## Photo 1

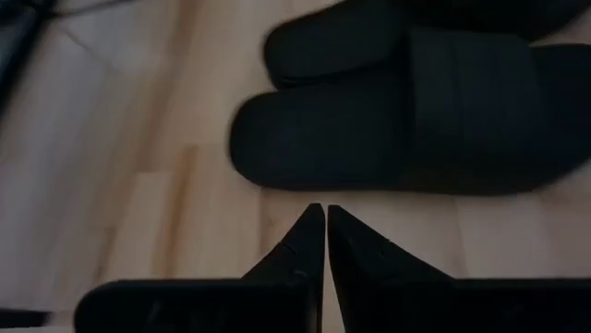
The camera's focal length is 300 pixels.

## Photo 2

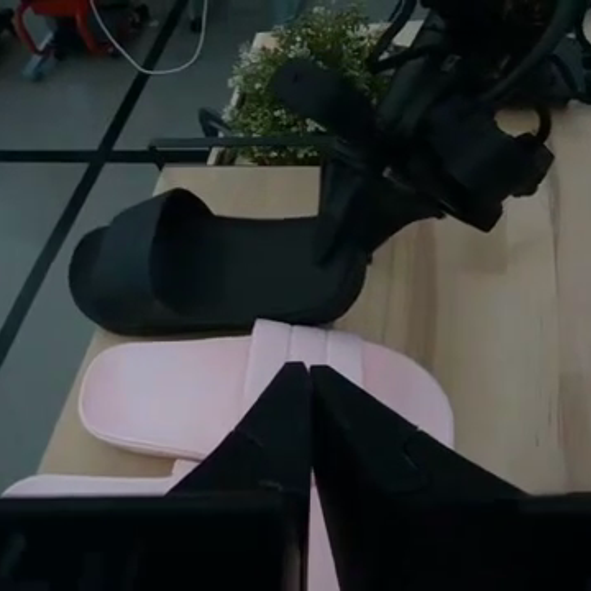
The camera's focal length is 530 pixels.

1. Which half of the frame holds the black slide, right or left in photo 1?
right
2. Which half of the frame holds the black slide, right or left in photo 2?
left
